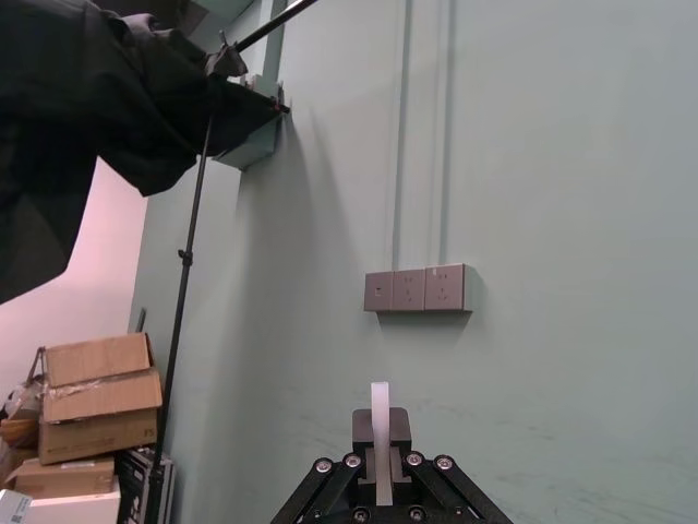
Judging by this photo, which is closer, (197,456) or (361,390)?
(361,390)

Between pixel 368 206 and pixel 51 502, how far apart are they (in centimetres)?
146.8

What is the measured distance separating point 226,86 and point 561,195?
95.5cm

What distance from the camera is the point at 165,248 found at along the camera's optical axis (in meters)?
2.233

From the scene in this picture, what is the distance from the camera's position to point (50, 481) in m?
1.479

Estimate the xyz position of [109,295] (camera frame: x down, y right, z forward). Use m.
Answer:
(0.151, -1.397, 2.447)

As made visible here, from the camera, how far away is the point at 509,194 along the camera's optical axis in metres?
0.788

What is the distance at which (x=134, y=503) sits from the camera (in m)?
1.578

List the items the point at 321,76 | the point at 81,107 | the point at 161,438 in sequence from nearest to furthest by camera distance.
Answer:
the point at 81,107, the point at 161,438, the point at 321,76

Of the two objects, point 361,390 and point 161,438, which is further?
point 161,438

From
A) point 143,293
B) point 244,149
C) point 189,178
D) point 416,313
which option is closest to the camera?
point 416,313

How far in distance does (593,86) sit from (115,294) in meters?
2.535

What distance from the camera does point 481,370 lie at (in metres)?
0.773

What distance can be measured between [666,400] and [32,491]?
184.8cm

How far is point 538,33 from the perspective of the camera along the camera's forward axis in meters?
0.799

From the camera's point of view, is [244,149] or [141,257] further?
[141,257]

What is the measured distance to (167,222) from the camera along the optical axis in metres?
2.266

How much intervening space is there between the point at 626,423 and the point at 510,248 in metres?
0.323

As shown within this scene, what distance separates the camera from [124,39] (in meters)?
1.055

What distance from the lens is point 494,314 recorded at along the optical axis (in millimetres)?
772

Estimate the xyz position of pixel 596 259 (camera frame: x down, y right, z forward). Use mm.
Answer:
(-15, 375, 659)

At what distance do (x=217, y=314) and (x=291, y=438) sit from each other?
646mm

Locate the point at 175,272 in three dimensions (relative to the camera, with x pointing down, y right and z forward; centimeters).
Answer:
(1.7, -86.2, 207.2)
